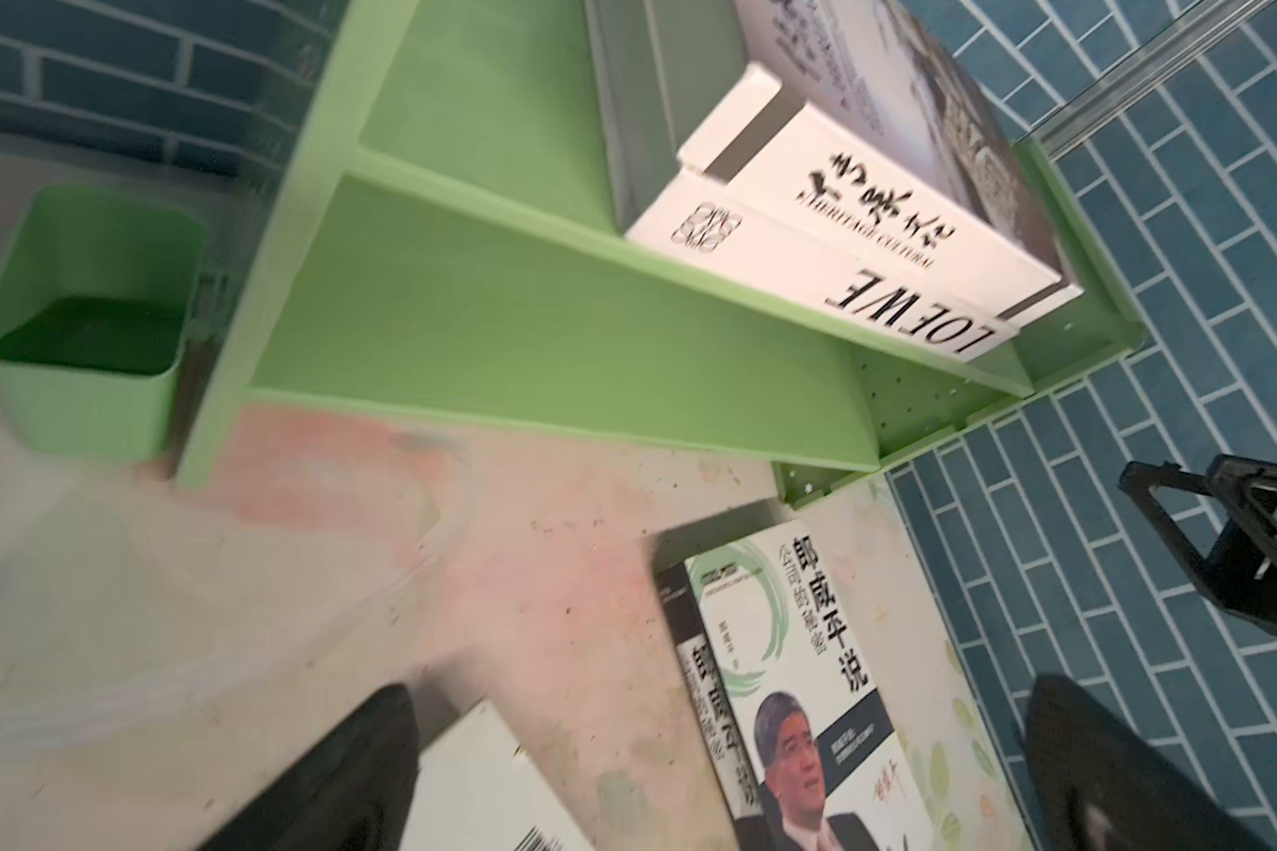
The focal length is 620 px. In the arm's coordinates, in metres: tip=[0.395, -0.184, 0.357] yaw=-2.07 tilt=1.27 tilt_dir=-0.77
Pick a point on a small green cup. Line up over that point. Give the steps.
Small green cup: at (93, 325)
Where the gripper would land: below the image
Error right in the image ≈ -0.160 m
Error up in the image ≈ 0.210 m
Image right, in the arm's axes = (cos(yaw), sin(yaw)) = (cos(-2.07), sin(-2.07)) = (-0.479, -0.878)
Image up, in the arm's axes = (-sin(yaw), cos(yaw)) = (0.878, -0.479)
Move = error right × image right + error up × image up = -0.160 × (-0.479, -0.878) + 0.210 × (0.878, -0.479) = (0.261, 0.040) m
New position = tip + move = (0.395, -0.184) + (0.261, 0.040) = (0.656, -0.144) m
Length of the move = √(0.261² + 0.040²) = 0.264 m
Lined up before the move (within 0.02 m)? 0.264 ≥ 0.02, so no
